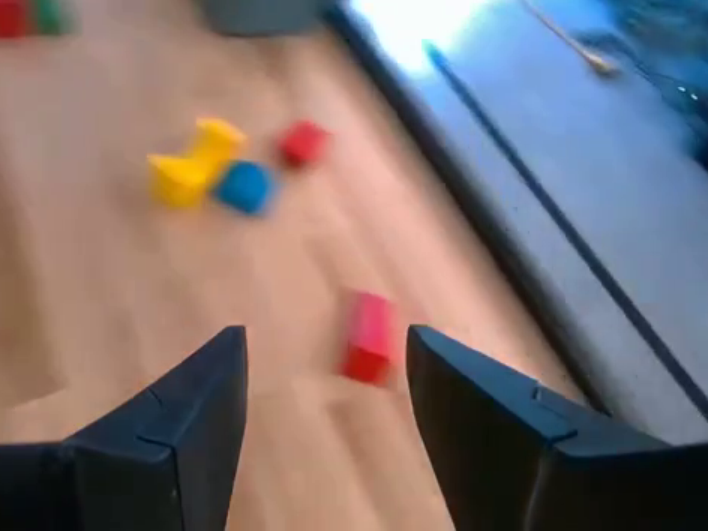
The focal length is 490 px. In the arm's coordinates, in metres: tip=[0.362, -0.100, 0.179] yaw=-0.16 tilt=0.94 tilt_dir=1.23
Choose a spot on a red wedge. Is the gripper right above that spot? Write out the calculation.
Red wedge: at (366, 336)
Going straight down, the gripper lands at: (222, 475)
Gap right in the image ~ 0.082 m
Gap up in the image ~ 0.081 m
Image right, in the arm's axes = (cos(yaw), sin(yaw)) = (cos(-0.16), sin(-0.16)) = (0.987, -0.159)
Image up, in the arm's axes = (-sin(yaw), cos(yaw)) = (0.159, 0.987)
Move = gap right * image right + gap up * image up = 0.082 * (0.987, -0.159) + 0.081 * (0.159, 0.987) = (0.094, 0.067) m
New position = tip + move = (0.362, -0.100) + (0.094, 0.067) = (0.456, -0.033) m
Length of the move = sqrt(0.094**2 + 0.067**2) = 0.115 m
Lined up (within 0.02 m)? 0.115 >= 0.02, so no
